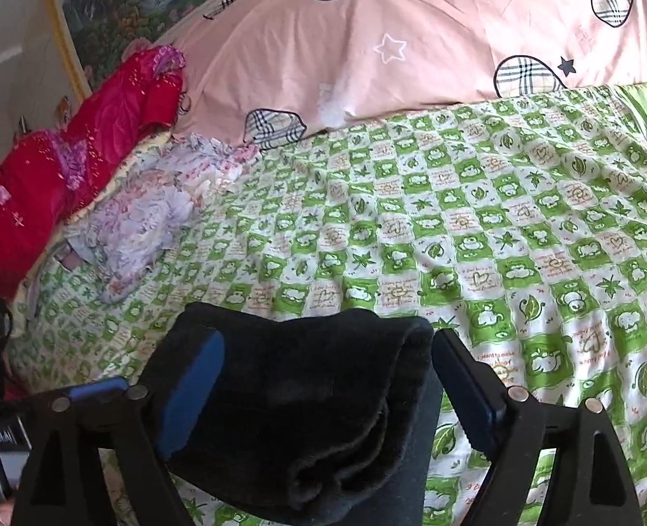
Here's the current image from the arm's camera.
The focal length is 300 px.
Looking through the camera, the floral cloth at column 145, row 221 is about 50 cm away.
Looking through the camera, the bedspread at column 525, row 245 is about 25 cm away.
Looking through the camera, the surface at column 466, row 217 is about 32 cm away.
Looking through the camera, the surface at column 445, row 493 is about 13 cm away.
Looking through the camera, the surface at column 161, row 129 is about 67 cm away.
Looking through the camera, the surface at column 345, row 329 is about 15 cm away.
